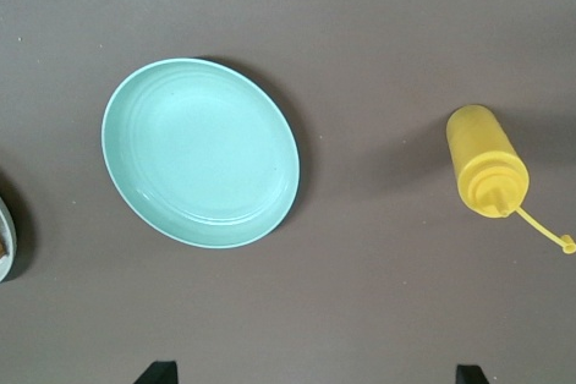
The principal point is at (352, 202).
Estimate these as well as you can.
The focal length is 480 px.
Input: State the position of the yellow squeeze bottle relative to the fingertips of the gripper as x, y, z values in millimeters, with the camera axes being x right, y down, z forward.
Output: (107, -78, 163)
